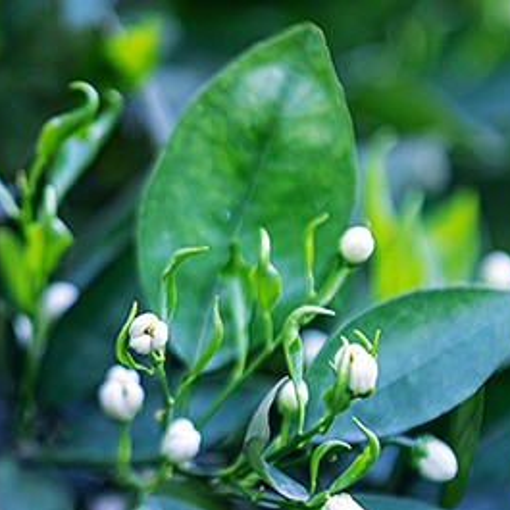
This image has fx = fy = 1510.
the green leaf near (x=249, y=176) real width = 0.044 meters
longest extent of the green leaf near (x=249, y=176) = 0.076 meters
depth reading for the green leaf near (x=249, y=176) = 0.339 meters
